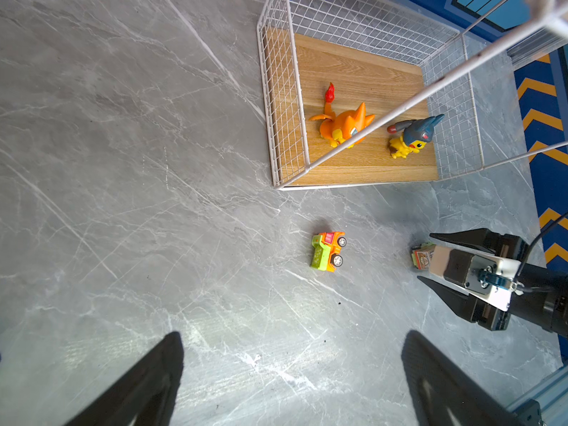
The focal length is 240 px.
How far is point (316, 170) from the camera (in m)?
0.30
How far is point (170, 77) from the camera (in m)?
0.25
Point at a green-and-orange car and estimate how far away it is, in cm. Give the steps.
Location: (328, 243)
Opposite edges: (328, 270), (329, 232)
Apparent size = sqrt((329 - 328)**2 + (270 - 232)**2) = 38 px
Real size ~ 4.2 cm
Distance = focal length * real size / apparent size = 240 * 4.2 / 38 = 26.5 cm
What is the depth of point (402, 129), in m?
0.33
